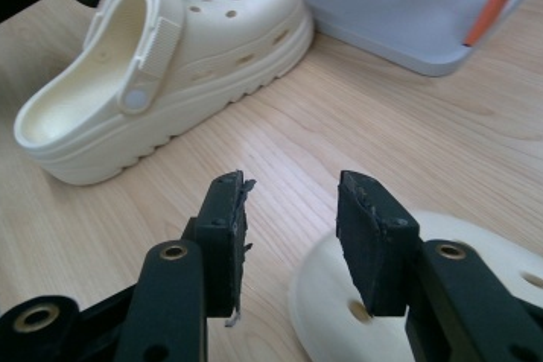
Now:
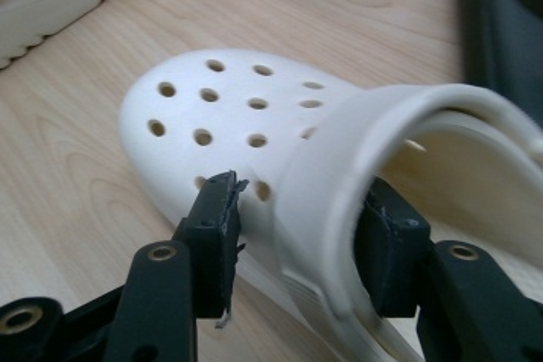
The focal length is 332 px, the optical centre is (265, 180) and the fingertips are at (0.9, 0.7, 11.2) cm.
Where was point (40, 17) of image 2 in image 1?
[174, 121]
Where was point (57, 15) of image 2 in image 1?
[187, 119]
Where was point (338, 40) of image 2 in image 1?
[487, 174]
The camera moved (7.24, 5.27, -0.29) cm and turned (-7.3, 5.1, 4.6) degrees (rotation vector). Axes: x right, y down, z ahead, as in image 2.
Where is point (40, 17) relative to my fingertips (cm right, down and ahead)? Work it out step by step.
Match in image 1: (174, 121)
Lens distortion: small
Corrected for the turn = (174, 121) rotated by (7.3, -5.1, -4.6) degrees = (131, 83)
Shift in x = 131 − 40 = 91 px
Pixels from centre = 131 − 265 = -134 px
Depth = (focal length × move right − pixels from centre × move ahead) / shift = (332 × 7.24 − (-134) × (-0.29)) / 91 = (2403.68 − 38.86) / 91 = 2364.82 / 91 = 26.0 cm
Right of the camera ≈ -17.9 cm
Down from the camera ≈ -12.9 cm
From the fingertips = (right, down, depth) − fingertips = (-17.9, -12.9, 26.0) − (0.9, 0.7, 11.2) = (-18.8, -13.6, 14.8) cm
Is that point where the fingertips would close? no
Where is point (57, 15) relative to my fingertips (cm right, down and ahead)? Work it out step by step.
Match in image 1: (187, 119)
Lens distortion: small
Corrected for the turn = (187, 119) rotated by (7.3, -5.1, -4.6) degrees = (145, 80)
Shift in x = 145 − 57 = 88 px
Pixels from centre = 145 − 265 = -120 px
Depth = (focal length × move right − pixels from centre × move ahead) / shift = (332 × 7.24 − (-120) × (-0.29)) / 88 = (2403.68 − 34.8) / 88 = 2368.88 / 88 = 26.9 cm
Right of the camera ≈ -17.1 cm
Down from the camera ≈ -13.5 cm
From the fingertips = (right, down, depth) − fingertips = (-17.1, -13.5, 26.9) − (0.9, 0.7, 11.2) = (-18.0, -14.2, 15.7) cm
Is that point where the fingertips would close? no
